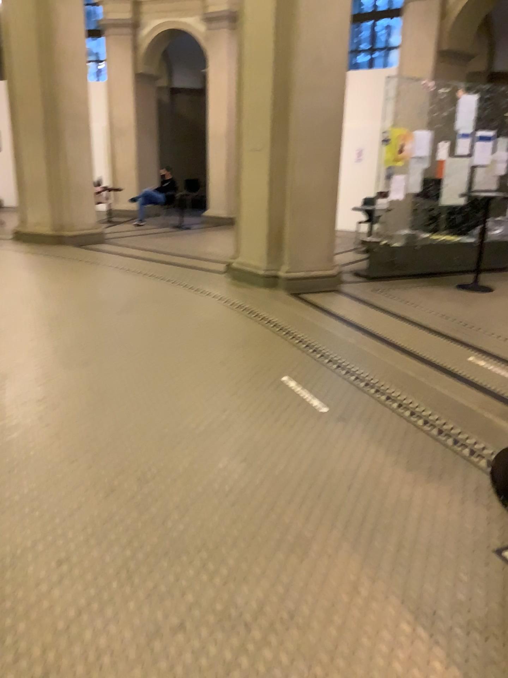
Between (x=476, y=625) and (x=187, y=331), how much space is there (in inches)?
131

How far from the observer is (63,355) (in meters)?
4.18

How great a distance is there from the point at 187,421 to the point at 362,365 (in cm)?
152

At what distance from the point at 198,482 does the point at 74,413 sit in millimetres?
1049

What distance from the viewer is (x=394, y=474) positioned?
9.07ft

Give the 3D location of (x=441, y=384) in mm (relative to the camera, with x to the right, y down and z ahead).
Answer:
(1302, 361, 3883)

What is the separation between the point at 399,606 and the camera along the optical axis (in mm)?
1958

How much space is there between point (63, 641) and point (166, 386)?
2026 millimetres

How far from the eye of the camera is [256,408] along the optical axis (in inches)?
136

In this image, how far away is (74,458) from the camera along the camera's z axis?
2.83 m

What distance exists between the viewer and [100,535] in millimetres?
2271

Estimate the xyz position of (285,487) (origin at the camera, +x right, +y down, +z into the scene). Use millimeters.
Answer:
(153, 725, 2627)

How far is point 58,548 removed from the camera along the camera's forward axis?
2193mm

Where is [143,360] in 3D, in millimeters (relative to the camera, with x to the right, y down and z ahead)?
(-808, 210, 4137)

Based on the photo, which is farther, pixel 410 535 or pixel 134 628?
pixel 410 535

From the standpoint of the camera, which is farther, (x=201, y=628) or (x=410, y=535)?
(x=410, y=535)

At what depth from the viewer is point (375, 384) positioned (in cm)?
385

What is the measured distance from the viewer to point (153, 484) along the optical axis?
8.60ft

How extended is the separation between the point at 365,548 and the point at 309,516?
0.92ft

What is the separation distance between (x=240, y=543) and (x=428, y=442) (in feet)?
4.39

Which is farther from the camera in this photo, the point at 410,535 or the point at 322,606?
the point at 410,535
